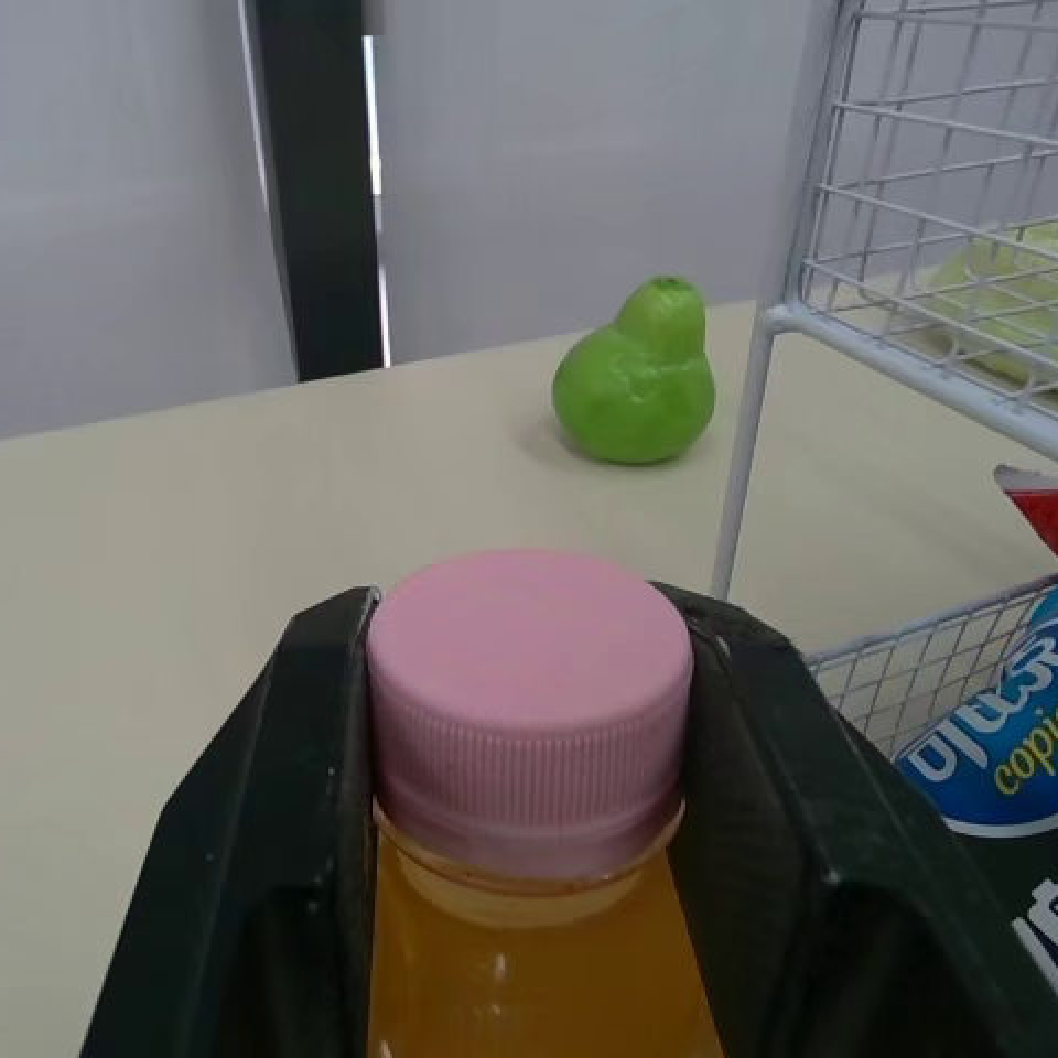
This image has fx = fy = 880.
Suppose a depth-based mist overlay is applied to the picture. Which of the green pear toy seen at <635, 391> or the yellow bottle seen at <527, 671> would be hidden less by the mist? the yellow bottle
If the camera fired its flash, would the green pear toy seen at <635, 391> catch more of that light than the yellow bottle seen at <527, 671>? no
